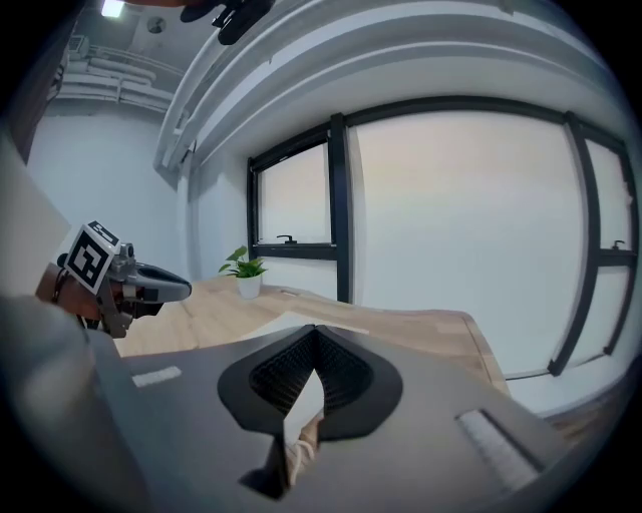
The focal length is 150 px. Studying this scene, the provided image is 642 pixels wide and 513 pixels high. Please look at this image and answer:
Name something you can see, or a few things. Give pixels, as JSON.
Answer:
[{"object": "cord", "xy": [298, 447]}]

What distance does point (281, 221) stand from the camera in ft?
3.854

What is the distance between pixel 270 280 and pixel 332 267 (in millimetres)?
643

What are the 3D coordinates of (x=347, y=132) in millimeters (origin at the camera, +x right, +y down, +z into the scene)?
(167, -761, 802)

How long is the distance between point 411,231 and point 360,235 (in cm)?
28.9

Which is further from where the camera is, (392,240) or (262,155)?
(262,155)

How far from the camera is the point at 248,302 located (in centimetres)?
56.0

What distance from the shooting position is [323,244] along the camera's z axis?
0.965m

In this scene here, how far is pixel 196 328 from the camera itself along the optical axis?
0.349 metres

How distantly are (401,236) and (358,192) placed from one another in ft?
1.179

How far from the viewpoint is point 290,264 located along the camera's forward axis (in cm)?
115.0

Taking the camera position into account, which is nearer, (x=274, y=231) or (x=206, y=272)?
(x=274, y=231)

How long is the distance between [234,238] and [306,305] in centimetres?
100.6

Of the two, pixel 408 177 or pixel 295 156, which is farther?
pixel 295 156

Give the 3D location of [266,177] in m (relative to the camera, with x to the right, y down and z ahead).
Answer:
(-0.476, -0.658, 1.200)

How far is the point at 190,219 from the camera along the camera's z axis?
136.5 cm

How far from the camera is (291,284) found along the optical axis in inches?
46.00

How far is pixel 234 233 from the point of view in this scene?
1195mm
